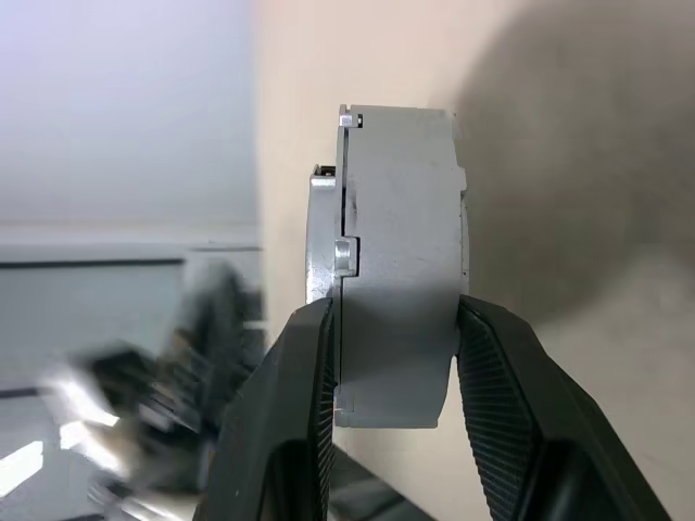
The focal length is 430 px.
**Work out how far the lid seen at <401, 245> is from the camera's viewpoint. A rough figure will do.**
I'd say 9 cm.

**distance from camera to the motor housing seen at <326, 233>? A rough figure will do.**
10 cm.

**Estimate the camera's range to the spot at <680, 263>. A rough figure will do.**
Its depth is about 10 cm.

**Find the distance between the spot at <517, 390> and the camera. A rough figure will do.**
About 7 cm.

